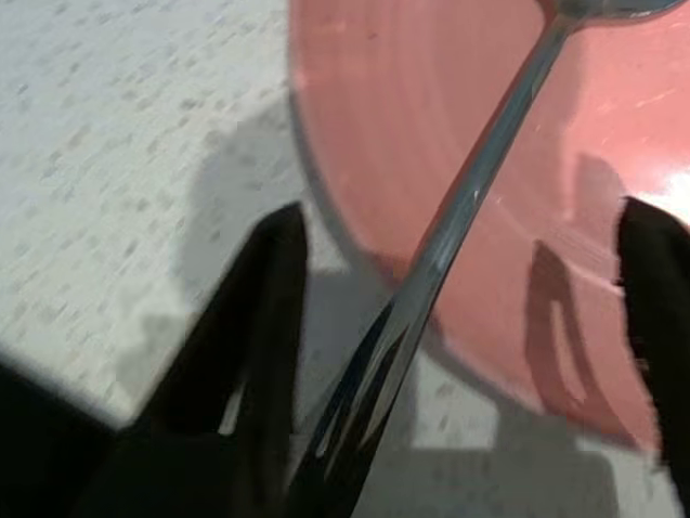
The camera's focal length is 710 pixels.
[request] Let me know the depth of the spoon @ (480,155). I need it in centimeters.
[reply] 16.1 cm
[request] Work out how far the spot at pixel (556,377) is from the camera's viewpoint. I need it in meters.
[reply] 0.145 m
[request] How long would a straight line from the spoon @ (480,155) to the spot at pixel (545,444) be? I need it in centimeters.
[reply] 6.9 cm
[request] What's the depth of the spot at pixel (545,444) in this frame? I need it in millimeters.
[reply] 163 mm
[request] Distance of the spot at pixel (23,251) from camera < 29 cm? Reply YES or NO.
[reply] YES
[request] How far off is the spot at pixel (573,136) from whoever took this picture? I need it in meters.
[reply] 0.161 m
